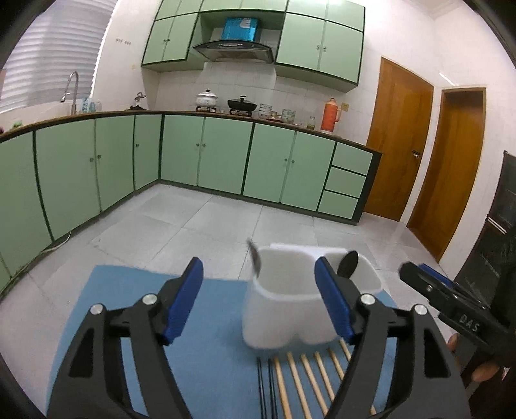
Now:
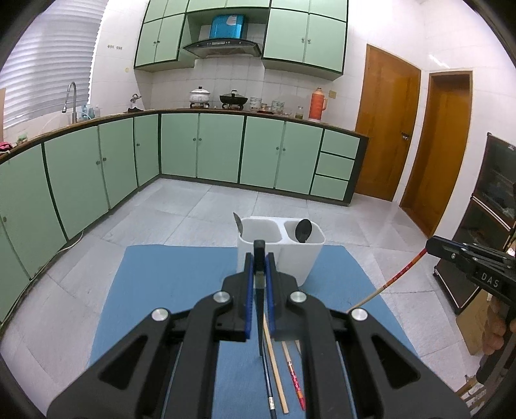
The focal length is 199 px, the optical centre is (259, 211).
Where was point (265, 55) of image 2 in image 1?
[278, 60]
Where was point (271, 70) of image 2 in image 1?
[282, 78]
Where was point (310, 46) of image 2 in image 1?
[325, 54]
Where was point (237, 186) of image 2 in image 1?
[239, 197]
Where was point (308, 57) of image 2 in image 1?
[323, 66]
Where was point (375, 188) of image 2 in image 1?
[382, 207]
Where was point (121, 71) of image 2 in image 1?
[128, 67]
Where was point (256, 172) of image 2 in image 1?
[261, 184]
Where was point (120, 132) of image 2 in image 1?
[119, 130]
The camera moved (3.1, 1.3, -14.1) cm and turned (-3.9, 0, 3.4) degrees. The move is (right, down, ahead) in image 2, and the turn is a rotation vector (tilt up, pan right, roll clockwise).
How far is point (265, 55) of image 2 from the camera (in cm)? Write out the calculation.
In image 1: (278, 60)
Lens distortion: too large to triangulate
Depth ~ 146.4 cm
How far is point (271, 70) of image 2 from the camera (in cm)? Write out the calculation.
In image 1: (282, 78)
Lens distortion: too large to triangulate
Depth ~ 189.6 cm
